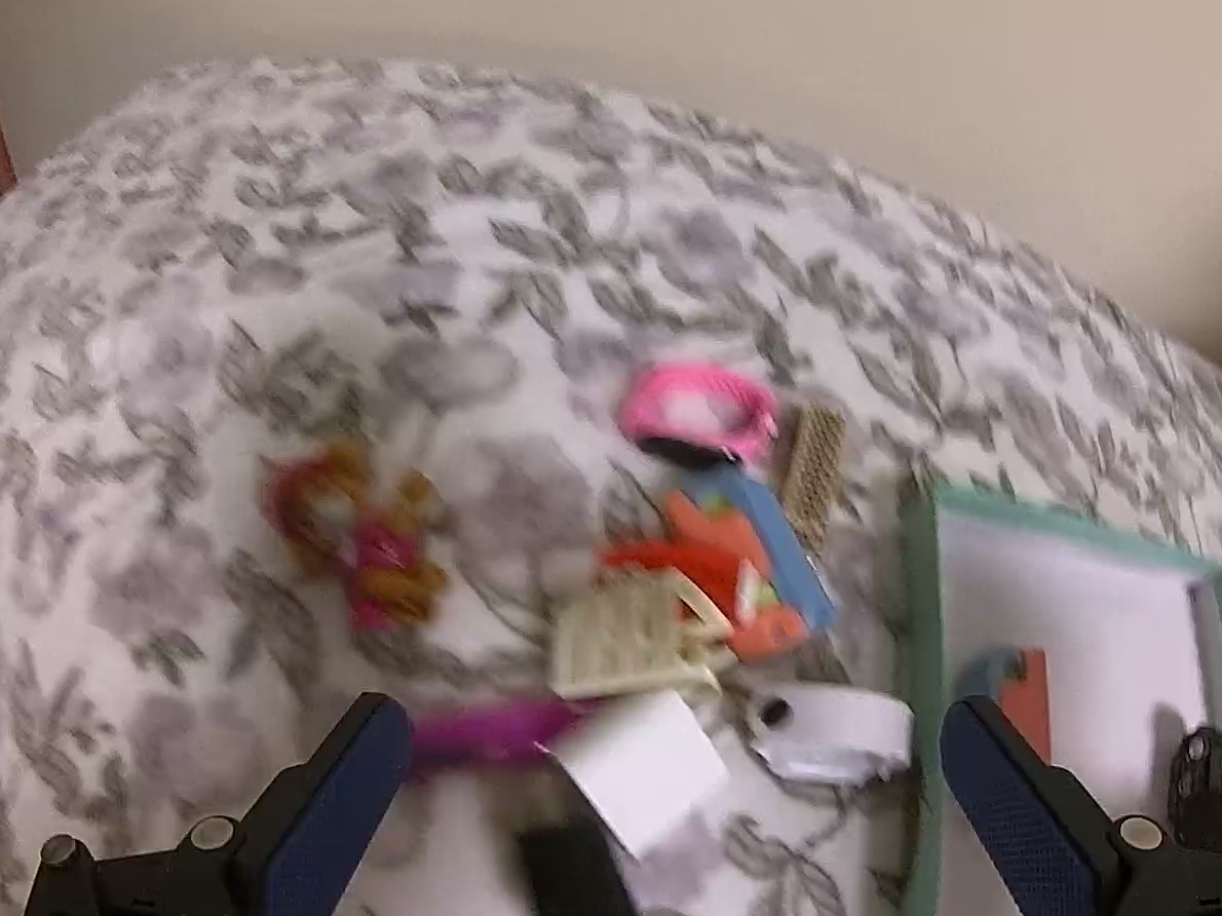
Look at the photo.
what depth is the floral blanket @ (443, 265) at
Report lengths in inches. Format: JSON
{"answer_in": 11.7}

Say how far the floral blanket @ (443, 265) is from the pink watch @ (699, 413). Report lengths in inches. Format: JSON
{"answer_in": 6.3}

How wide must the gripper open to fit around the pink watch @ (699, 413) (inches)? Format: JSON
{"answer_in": 2.5}

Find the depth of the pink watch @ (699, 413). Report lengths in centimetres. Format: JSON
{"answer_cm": 27.9}

